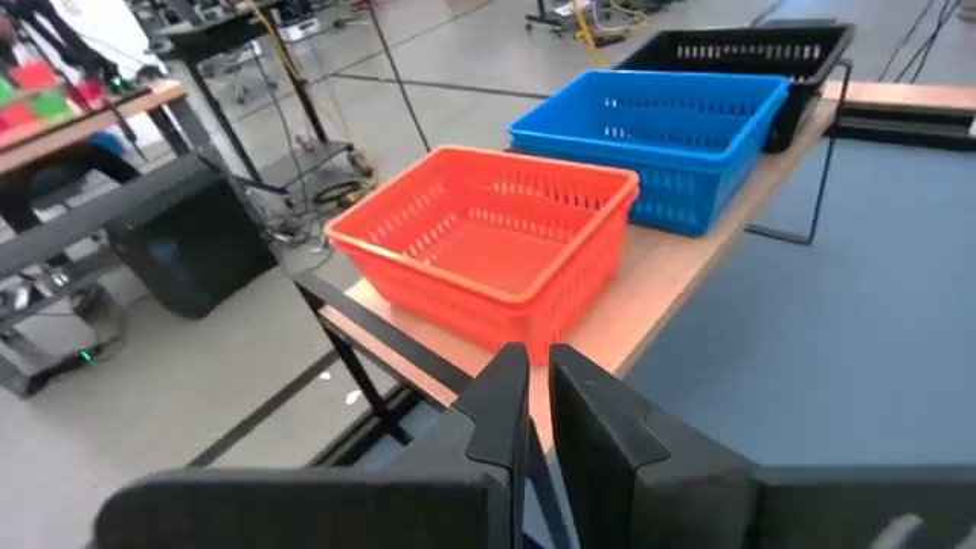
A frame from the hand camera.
The breadth of the red basket at column 482, row 241 is about 15.8 cm.
The image puts the red basket at column 482, row 241 at a depth of 35.6 cm.
The blue basket at column 673, row 127 has a depth from the camera of 36.6 cm.
